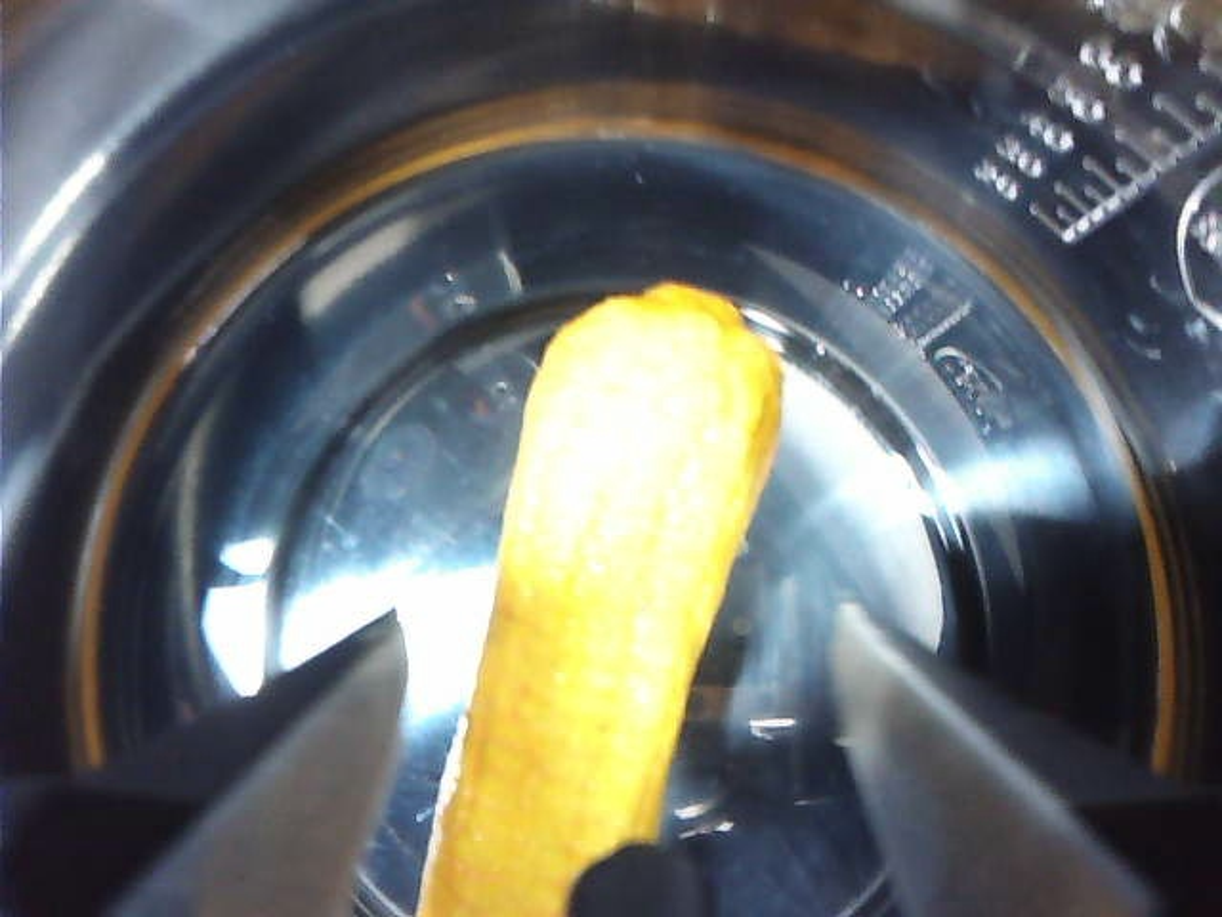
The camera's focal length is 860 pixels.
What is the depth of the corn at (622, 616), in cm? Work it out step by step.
True span ~ 3.1 cm
Endpoints: (496, 588), (708, 635)
Apparent span = sqrt((708 - 496)**2 + (635 - 588)**2) = 217 px
Distance from the camera = focal length * true span / apparent span = 860 * 3.1 / 217 = 12.3 cm
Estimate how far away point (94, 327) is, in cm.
12.3
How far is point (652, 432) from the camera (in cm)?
11.8
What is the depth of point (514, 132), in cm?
14.3
